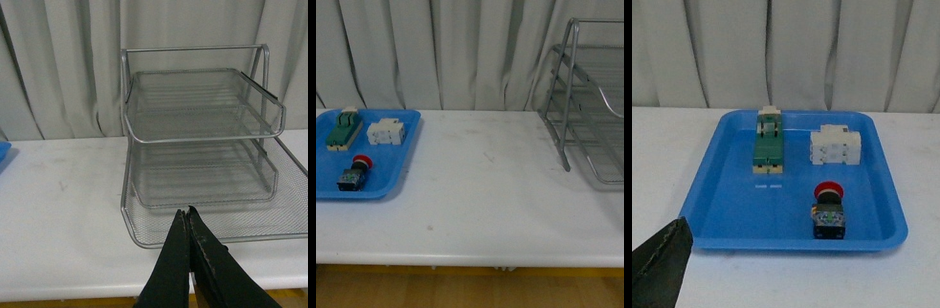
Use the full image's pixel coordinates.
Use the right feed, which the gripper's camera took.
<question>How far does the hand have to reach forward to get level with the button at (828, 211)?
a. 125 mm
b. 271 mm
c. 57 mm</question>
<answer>b. 271 mm</answer>
